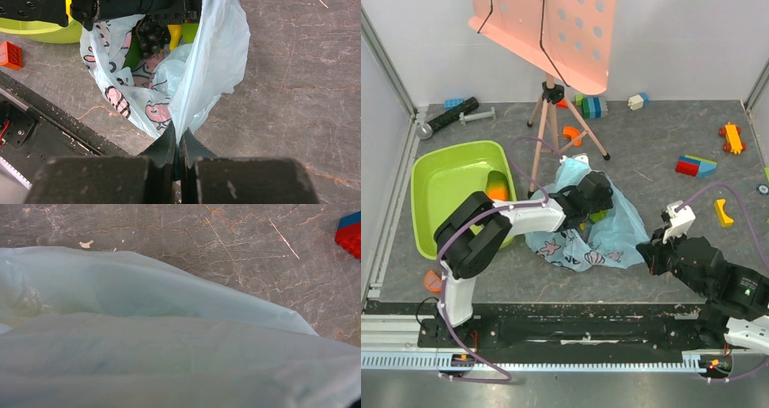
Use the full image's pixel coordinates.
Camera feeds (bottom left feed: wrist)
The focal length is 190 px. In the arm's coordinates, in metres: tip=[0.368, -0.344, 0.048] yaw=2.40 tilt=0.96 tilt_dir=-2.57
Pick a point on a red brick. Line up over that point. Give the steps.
Red brick: pixel (351, 236)
Spot straight below the gripper: (168, 326)
Gap right in the image: about 0.259 m
Gap up in the image: about 0.122 m
Image right, in the arm's axes = (cos(yaw), sin(yaw)) = (cos(2.40), sin(2.40)) = (-0.737, 0.675)
Image up, in the arm's axes = (-sin(yaw), cos(yaw)) = (-0.675, -0.737)
Move = gap right * image right + gap up * image up = 0.259 * (-0.737, 0.675) + 0.122 * (-0.675, -0.737) = (-0.273, 0.085) m
New position = tip + move = (0.368, -0.344) + (-0.273, 0.085) = (0.095, -0.259) m
Length of the move = sqrt((-0.273)^2 + 0.085^2) = 0.286 m
Lined up before moving (within 0.02 m)? 0.286 >= 0.02, so no
